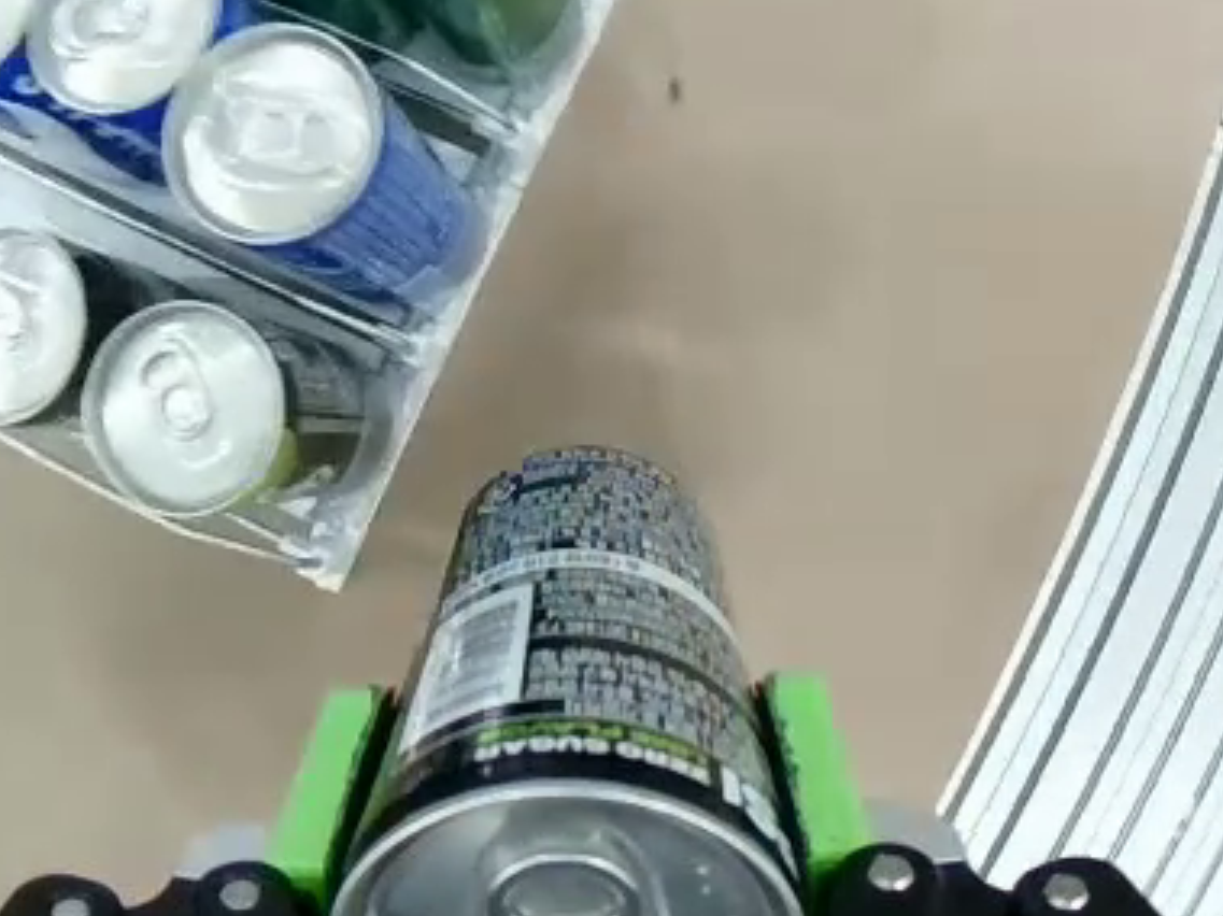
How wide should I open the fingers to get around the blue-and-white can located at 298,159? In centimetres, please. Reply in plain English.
That'd be about 5 cm.

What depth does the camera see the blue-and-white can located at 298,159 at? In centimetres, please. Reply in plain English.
I'd say 26 cm.

